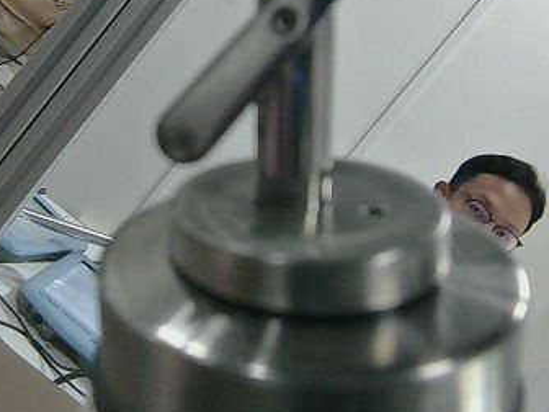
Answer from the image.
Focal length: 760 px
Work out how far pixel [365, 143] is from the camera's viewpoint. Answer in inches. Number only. 99.0
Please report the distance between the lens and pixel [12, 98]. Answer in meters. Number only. 0.517
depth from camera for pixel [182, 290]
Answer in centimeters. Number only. 17.2
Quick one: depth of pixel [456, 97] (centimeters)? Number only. 251.1
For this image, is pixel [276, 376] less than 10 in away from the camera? Yes
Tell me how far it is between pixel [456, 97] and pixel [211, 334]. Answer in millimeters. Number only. 2459
